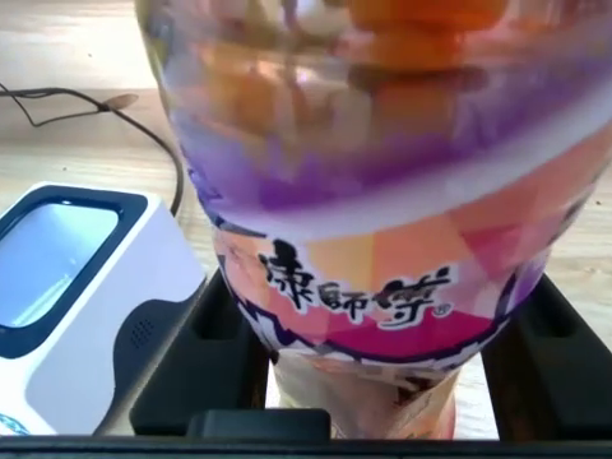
larger camera distance the surface at x=107, y=60 or the surface at x=131, y=341 = The surface at x=107, y=60.
the surface at x=209, y=358 vs the surface at x=75, y=69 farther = The surface at x=75, y=69.
depth to the surface at x=583, y=239 = 0.21 m.
deeper object, the surface at x=198, y=235 vs the surface at x=17, y=230 = The surface at x=198, y=235.
the surface at x=583, y=239 to the surface at x=75, y=69 straight line = 0.57 m.
estimated 3D distance, the surface at x=17, y=230 to the surface at x=131, y=341 = 0.08 m.
measured distance the surface at x=209, y=358 to the surface at x=198, y=235 = 0.21 m.
